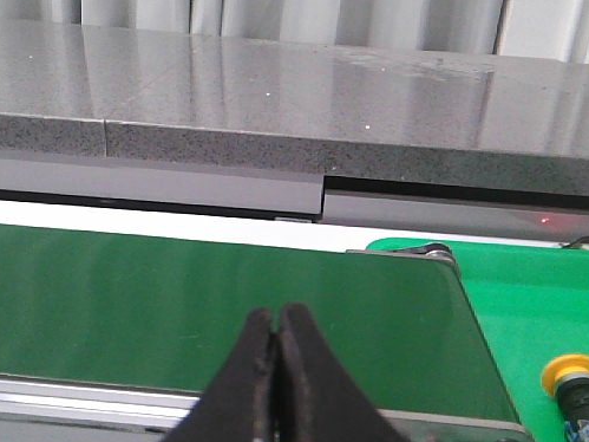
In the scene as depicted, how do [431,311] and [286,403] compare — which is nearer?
[286,403]

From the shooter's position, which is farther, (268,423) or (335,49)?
(335,49)

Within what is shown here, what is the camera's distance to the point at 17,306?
32.3 centimetres

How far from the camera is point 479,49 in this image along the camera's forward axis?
3.708ft

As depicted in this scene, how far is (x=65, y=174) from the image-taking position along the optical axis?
595 mm

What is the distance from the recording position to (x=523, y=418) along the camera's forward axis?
382 mm

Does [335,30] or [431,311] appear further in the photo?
[335,30]

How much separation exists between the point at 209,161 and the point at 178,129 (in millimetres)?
44

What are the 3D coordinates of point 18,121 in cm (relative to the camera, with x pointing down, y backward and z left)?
(-9.8, -56.1, 27.1)

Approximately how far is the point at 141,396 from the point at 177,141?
1.107ft

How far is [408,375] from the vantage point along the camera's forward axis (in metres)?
0.300

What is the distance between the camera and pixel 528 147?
0.585m

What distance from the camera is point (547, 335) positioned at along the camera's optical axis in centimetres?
46.3

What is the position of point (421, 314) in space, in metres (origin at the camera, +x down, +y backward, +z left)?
(0.055, -0.349, -0.075)

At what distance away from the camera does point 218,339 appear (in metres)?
0.312

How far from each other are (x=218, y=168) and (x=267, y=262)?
222mm

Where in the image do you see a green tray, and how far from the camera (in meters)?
(540, 290), 0.514 meters

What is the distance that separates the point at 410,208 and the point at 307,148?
127 mm
